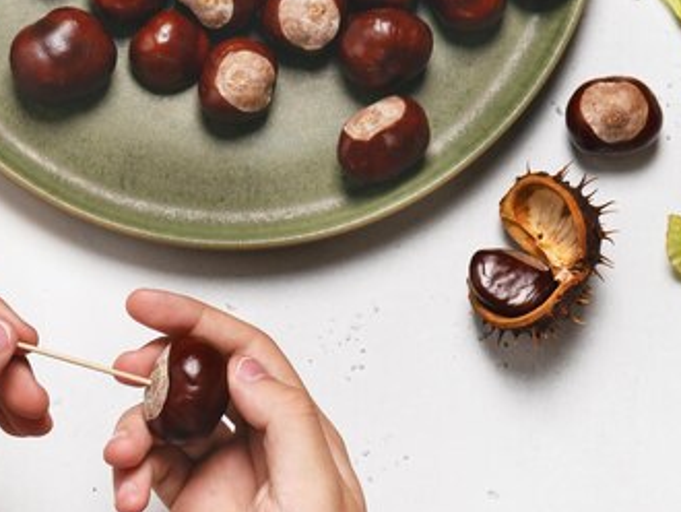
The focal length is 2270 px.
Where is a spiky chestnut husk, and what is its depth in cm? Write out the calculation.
Pixel: (549, 242)
Edges: (519, 333), (566, 168)
Size in the image = √((566 − 519)² + (333 − 168)²) = 172 px
Real size ≈ 5.9 cm
Depth = focal length × real size / size in the image = 2270 × 5.9 / 172 = 77.9 cm
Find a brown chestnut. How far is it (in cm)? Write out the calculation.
Pixel: (186, 391)
Edges: (172, 442), (199, 339)
Size in the image = √((199 − 172)² + (442 − 339)²) = 106 px
Real size ≈ 3.4 cm
Depth = focal length × real size / size in the image = 2270 × 3.4 / 106 = 72.8 cm
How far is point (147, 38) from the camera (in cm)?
78.4
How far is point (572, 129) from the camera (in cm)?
79.2
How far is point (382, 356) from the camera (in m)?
0.806
